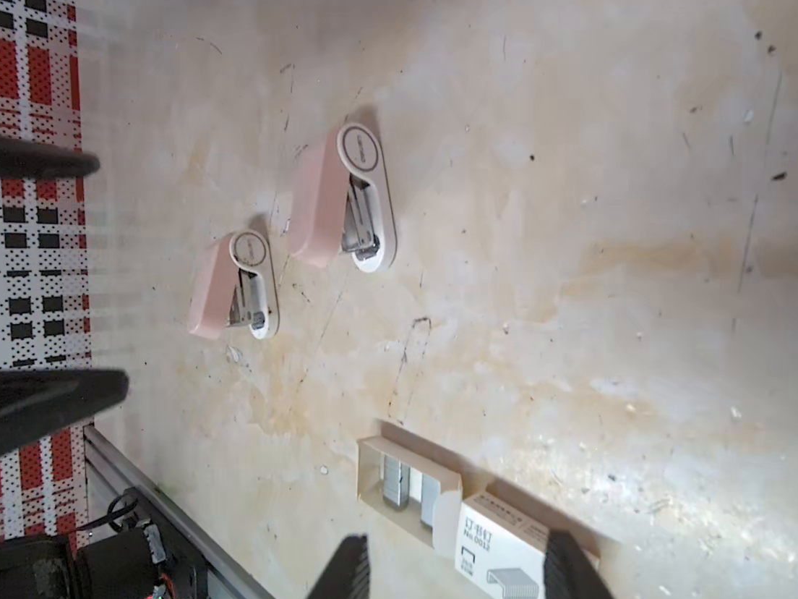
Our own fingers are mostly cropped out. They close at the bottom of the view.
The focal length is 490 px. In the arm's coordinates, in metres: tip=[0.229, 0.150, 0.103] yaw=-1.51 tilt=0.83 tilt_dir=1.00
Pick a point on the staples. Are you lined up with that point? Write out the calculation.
Staples: pixel (400, 487)
Spot straight below the gripper: (446, 568)
Error right in the image ~ -0.113 m
Error up in the image ~ -0.043 m (measured parallel to the ground, though from here the point appears above the landing spot)
Image right, in the arm's axes = (cos(yaw), sin(yaw)) = (cos(-1.51), sin(-1.51)) = (0.061, -0.998)
Image up, in the arm's axes = (-sin(yaw), cos(yaw)) = (0.998, 0.061)
Move = error right * image right + error up * image up = -0.113 * (0.061, -0.998) + (-0.043) * (0.998, 0.061) = (-0.050, 0.110) m
New position = tip + move = (0.229, 0.150) + (-0.050, 0.110) = (0.179, 0.260) m
Length of the move = sqrt((-0.050)**2 + 0.110**2) = 0.121 m
Lined up (within 0.02 m)? 0.121 >= 0.02, so no
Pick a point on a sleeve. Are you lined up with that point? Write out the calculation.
Sleeve: pixel (505, 558)
Spot straight below the gripper: (446, 568)
Error right in the image ~ -0.043 m (measured parallel to the ground, though from here the point appears right of the landing spot)
Error up in the image ~ -0.047 m (measured parallel to the ground, though from here the point appears above the landing spot)
Image right, in the arm's axes = (cos(yaw), sin(yaw)) = (cos(-1.51), sin(-1.51)) = (0.061, -0.998)
Image up, in the arm's axes = (-sin(yaw), cos(yaw)) = (0.998, 0.061)
Move = error right * image right + error up * image up = -0.043 * (0.061, -0.998) + (-0.047) * (0.998, 0.061) = (-0.050, 0.040) m
New position = tip + move = (0.229, 0.150) + (-0.050, 0.040) = (0.179, 0.190) m
Length of the move = sqrt((-0.050)**2 + 0.040**2) = 0.064 m
Lined up (within 0.02 m)? 0.064 >= 0.02, so no
